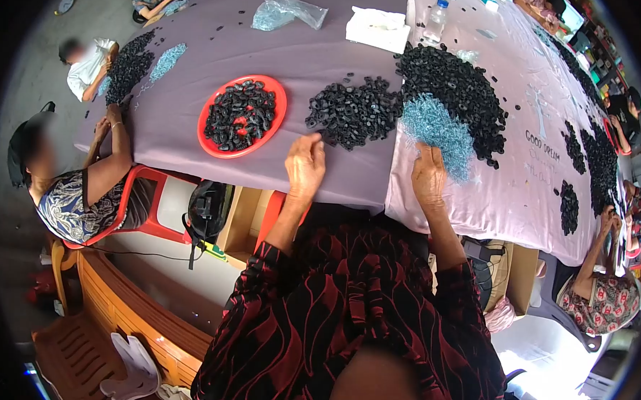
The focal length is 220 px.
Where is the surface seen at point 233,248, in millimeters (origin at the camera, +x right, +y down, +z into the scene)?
(-383, 212, 898)

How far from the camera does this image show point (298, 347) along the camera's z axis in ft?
0.623

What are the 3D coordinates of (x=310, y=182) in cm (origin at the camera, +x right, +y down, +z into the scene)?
(-1.8, -3.2, 38.7)

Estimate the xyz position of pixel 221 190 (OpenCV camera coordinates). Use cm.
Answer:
(-45.1, -4.5, 93.5)

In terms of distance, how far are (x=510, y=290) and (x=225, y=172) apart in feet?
3.605

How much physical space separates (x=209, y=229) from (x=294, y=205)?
68.6cm

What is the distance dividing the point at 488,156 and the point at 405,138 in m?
0.229

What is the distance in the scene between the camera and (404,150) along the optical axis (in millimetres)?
441

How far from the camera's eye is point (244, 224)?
0.933 metres

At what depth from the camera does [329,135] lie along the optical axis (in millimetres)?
445

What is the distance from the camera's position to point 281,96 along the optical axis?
0.459m

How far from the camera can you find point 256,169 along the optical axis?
0.454 meters

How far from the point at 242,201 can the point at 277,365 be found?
76.2 cm

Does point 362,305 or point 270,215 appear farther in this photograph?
point 270,215

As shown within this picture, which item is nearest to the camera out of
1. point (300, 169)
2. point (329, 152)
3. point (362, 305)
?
point (362, 305)

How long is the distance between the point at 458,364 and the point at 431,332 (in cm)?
5.8

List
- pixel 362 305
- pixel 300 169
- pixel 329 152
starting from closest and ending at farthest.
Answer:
pixel 362 305, pixel 300 169, pixel 329 152

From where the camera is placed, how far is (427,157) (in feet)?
1.225

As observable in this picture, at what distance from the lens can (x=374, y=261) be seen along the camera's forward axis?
34.1 centimetres

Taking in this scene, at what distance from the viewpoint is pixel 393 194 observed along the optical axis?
0.429 metres

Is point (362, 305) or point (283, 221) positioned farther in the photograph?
point (283, 221)

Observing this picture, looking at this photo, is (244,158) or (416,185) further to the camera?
(244,158)

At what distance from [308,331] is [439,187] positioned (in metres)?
0.340
